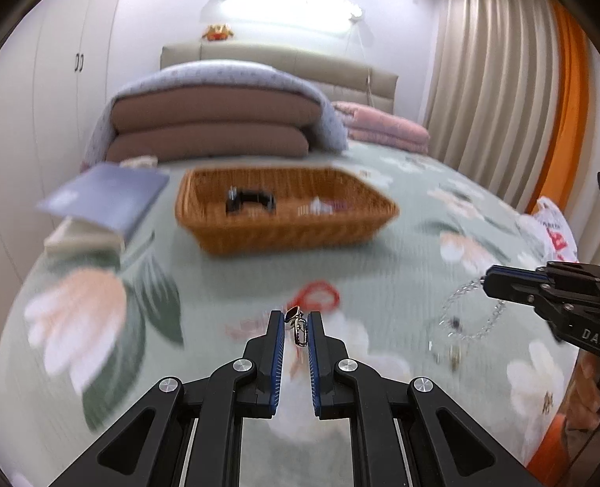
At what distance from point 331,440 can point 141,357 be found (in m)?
0.165

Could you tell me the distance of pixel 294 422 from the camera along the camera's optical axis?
0.456 ft

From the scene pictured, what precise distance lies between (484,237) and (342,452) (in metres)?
0.565

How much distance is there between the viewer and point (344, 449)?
12.3 centimetres

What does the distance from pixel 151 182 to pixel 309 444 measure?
1.592ft

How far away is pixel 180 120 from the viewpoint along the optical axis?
0.541 meters

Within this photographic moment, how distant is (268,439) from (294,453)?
0.021 m

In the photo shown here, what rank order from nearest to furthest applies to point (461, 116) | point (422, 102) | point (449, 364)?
1. point (449, 364)
2. point (461, 116)
3. point (422, 102)

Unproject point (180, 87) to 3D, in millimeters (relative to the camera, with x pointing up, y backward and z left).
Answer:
(425, -494, 317)

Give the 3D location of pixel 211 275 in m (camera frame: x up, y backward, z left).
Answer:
(-0.035, -0.252, 0.097)

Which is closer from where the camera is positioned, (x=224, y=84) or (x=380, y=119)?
(x=224, y=84)

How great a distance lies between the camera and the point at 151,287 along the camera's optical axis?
22.2 cm

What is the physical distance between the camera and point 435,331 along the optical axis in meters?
0.223

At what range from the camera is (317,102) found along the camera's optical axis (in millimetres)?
676

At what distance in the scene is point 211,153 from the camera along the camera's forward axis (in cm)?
61.6

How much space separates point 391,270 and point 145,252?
321 mm

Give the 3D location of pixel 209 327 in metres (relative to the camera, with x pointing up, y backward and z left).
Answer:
(-0.075, -0.197, 0.081)

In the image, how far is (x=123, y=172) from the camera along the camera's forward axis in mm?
388

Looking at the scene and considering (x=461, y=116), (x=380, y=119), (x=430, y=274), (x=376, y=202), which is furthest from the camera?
(x=461, y=116)

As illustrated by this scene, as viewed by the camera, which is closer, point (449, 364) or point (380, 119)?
point (449, 364)

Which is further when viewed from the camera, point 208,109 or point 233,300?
point 208,109

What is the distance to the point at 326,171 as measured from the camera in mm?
430

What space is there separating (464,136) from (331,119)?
1.596 meters
